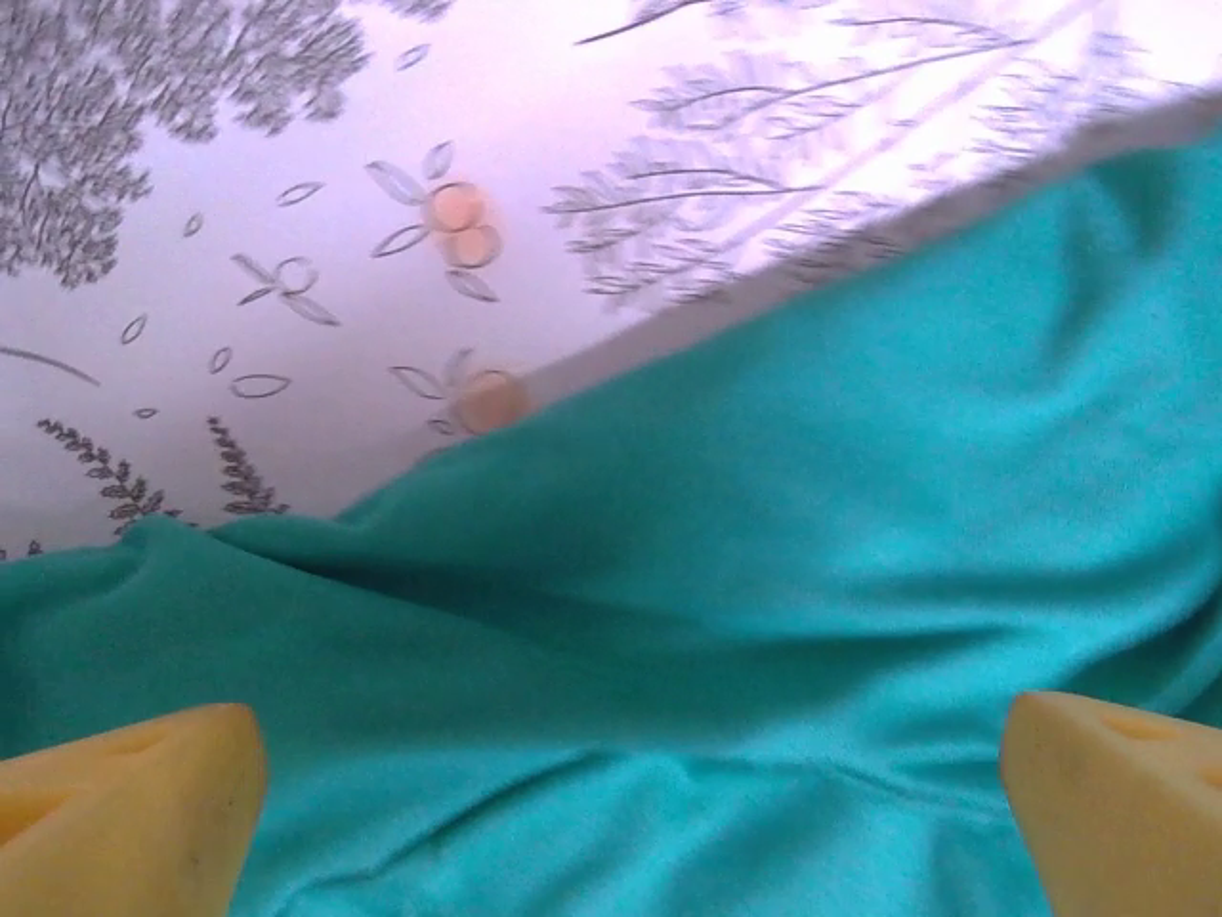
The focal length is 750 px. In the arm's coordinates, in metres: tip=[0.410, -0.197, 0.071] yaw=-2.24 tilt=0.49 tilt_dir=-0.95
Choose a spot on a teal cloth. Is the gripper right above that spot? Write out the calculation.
Teal cloth: pixel (684, 644)
Going straight down, the gripper lands at: (595, 652)
Gap right in the picture ≈ 0.017 m
Gap up in the picture ≈ 0.001 m
Picture right, in the arm's axes = (cos(yaw), sin(yaw)) = (cos(-2.24), sin(-2.24)) = (-0.620, -0.784)
Picture up, in the arm's axes = (-sin(yaw), cos(yaw)) = (0.784, -0.620)
Move = gap right × picture right + gap up × picture up = 0.017 × (-0.620, -0.784) + 0.001 × (0.784, -0.620) = (-0.010, -0.014) m
New position = tip + move = (0.410, -0.197) + (-0.010, -0.014) = (0.400, -0.211) m
Length of the move = √((-0.010)² + (-0.014)²) = 0.017 m
Lined up (within 0.02 m)? 0.017 < 0.02, so yes
